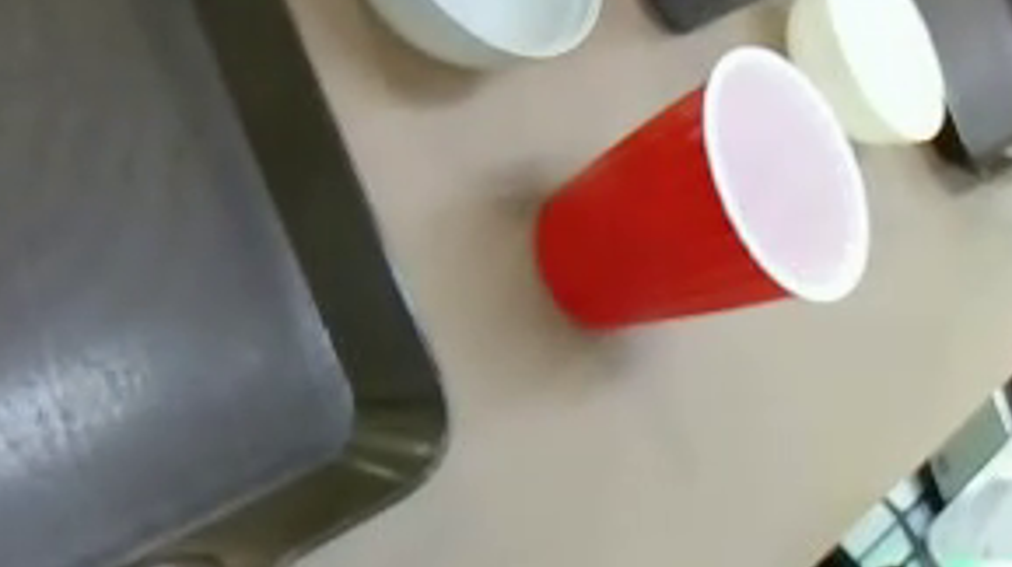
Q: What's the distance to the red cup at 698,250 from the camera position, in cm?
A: 44.5
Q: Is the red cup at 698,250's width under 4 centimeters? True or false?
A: False
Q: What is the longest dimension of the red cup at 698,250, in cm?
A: 12.4
